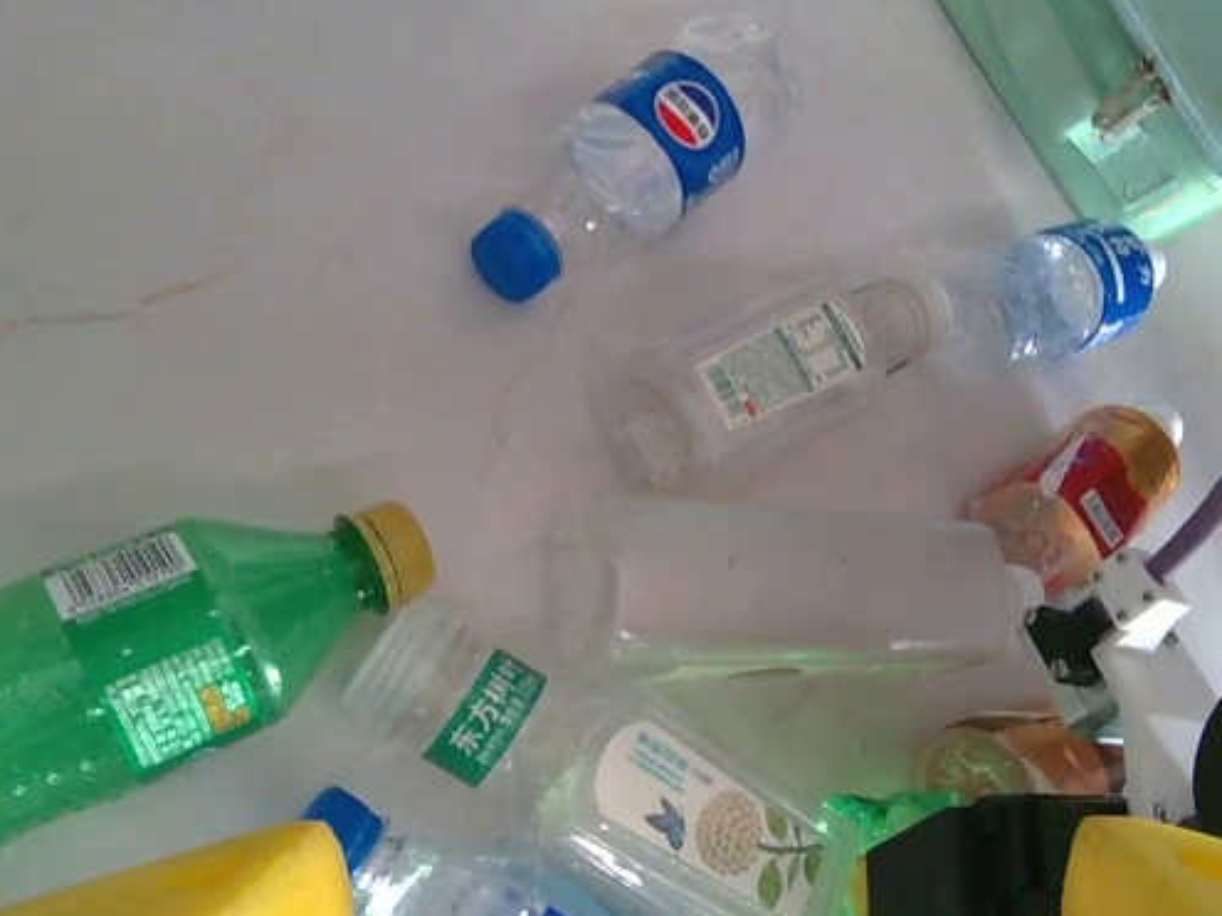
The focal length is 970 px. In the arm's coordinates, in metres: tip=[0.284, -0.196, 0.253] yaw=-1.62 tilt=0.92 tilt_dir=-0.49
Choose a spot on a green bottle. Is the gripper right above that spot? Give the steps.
Green bottle: pixel (137, 657)
Where the gripper would land: (323, 875)
Offset right in the image ≈ -0.056 m
Offset up in the image ≈ 0.048 m
Image right, in the arm's axes = (cos(yaw), sin(yaw)) = (cos(-1.62), sin(-1.62)) = (-0.049, -0.999)
Image up, in the arm's axes = (-sin(yaw), cos(yaw)) = (0.999, -0.049)
Move = offset right · image right + offset up · image up = -0.056 · (-0.049, -0.999) + 0.048 · (0.999, -0.049) = (0.051, 0.054) m
Goal = tip + move = (0.284, -0.196) + (0.051, 0.054) = (0.335, -0.142) m
Length of the move = √(0.051² + 0.054²) = 0.074 m
Lined up (within 0.02 m)? 0.074 ≥ 0.02, so no
